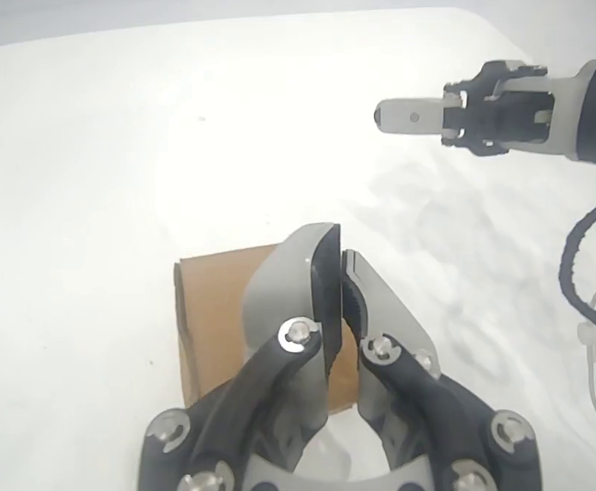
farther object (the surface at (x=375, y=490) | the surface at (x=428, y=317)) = the surface at (x=428, y=317)
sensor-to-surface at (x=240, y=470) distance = 0.063 metres
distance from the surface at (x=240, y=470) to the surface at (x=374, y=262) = 0.226 metres
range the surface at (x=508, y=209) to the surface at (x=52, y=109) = 0.442 metres
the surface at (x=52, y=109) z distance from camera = 0.352 metres
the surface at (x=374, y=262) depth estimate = 0.276 metres
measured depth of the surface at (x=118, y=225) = 0.285 metres
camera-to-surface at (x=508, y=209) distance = 0.316 metres
